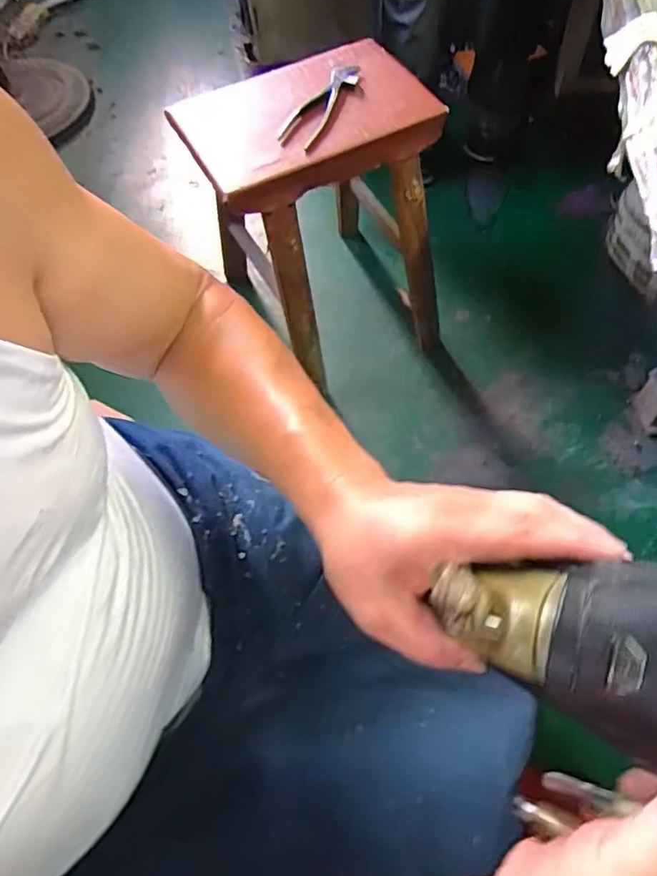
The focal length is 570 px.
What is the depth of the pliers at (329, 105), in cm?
88.6
